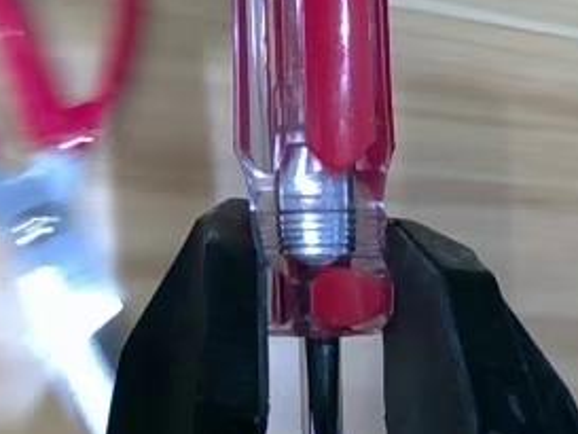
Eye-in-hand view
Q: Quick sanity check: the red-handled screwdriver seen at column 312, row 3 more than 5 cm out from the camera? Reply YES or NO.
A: YES
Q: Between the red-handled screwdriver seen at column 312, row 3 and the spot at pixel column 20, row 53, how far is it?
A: Approximately 9.3 cm
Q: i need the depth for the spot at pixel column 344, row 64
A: Approximately 11.8 cm
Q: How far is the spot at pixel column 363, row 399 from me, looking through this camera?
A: Approximately 17.7 cm
